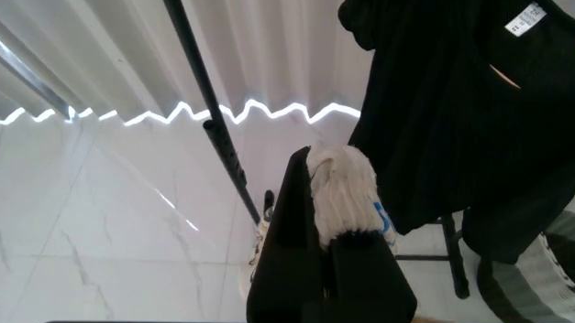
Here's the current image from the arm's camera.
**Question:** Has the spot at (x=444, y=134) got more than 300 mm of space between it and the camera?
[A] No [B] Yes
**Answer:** [B]

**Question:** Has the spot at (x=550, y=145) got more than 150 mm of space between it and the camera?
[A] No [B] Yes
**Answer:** [B]

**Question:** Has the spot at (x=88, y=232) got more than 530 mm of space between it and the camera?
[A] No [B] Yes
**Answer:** [B]

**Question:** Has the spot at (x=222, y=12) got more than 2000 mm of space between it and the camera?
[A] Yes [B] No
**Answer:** [B]

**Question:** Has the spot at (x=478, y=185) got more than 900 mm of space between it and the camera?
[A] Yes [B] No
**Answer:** [B]

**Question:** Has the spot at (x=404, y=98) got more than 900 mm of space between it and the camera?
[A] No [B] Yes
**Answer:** [A]

